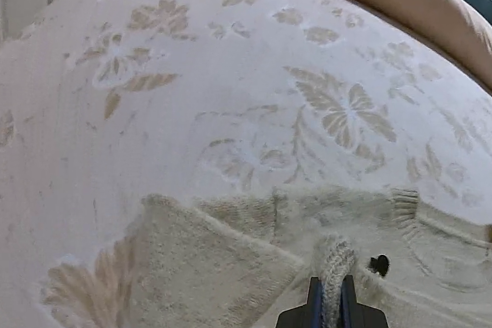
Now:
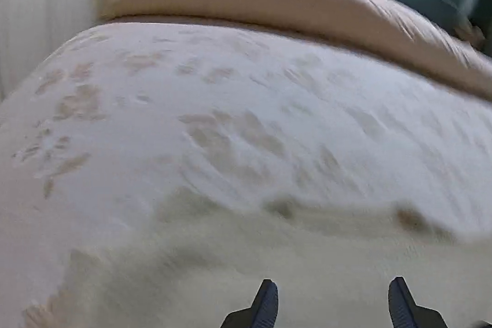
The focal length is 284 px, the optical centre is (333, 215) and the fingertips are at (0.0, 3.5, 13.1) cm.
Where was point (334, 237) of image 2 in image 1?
[437, 241]
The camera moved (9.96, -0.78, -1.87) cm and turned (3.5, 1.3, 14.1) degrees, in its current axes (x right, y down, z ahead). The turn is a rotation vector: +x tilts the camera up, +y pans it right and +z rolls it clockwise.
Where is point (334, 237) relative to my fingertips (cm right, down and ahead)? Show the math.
Match in image 1: (437, 241)
Lens distortion: small
Corrected for the turn = (437, 241) rotated by (-3.5, -1.3, -14.1) degrees = (436, 233)
Shift in x = 436 − 334 = 102 px
Pixels from centre = 436 − 333 = 103 px
Depth = (focal length × move right − pixels from centre × move ahead) / shift = (284 × 9.96 − 103 × (-1.87)) / 102 = (2828.64 − (-192.61)) / 102 = 3021.25 / 102 = 29.6 cm
Right of the camera = (x − centre x) × depth / focal length = (334 − 333) × 29.6 / 284 = 0.1 cm
Down from the camera = (y − centre y) × depth / focal length = (237 − 215) × 29.6 / 284 = 2.3 cm
Offset = (right, down, depth) − fingertips = (0.1, 2.3, 29.6) − (0.0, 3.5, 13.1) = (0.1, -1.2, 16.5) cm
If I closed now, would that point be between the fingertips? no
